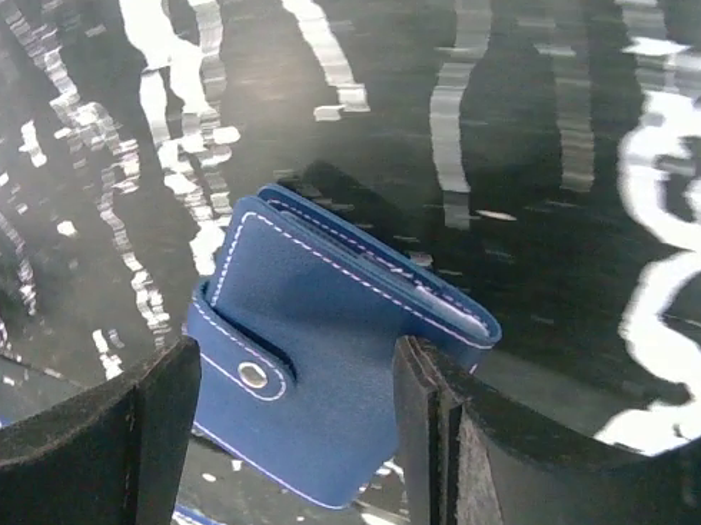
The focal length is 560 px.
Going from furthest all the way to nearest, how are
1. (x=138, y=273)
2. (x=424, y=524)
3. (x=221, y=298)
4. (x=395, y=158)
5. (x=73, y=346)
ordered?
(x=73, y=346)
(x=138, y=273)
(x=221, y=298)
(x=395, y=158)
(x=424, y=524)

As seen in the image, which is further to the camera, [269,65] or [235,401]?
[235,401]

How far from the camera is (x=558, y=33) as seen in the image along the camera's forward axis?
0.378 ft

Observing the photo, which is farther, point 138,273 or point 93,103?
point 138,273

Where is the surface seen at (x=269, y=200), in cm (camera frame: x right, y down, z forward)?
(-2.4, -1.8, 16.4)

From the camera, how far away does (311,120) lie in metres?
0.149

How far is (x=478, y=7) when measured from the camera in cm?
11.9

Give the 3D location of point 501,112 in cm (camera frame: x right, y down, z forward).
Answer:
(3.3, -3.3, 12.7)

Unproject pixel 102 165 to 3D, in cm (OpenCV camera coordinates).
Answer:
(-8.6, -3.4, 19.2)

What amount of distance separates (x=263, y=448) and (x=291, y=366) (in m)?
0.043

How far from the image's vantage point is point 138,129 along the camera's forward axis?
177mm

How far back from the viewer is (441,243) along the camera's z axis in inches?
5.90

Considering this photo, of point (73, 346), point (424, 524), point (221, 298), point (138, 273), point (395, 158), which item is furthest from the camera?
point (73, 346)

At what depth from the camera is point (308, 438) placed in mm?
183

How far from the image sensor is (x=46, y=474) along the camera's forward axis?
6.3 centimetres

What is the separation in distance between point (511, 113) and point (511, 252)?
3.4 centimetres

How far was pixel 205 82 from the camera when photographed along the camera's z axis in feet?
0.515

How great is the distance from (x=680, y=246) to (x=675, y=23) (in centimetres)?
4.6

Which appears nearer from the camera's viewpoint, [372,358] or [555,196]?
[555,196]

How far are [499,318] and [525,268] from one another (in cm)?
1.7

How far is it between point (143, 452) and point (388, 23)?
10.4 centimetres

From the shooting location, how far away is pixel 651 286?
131mm

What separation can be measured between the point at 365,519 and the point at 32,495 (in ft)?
0.633
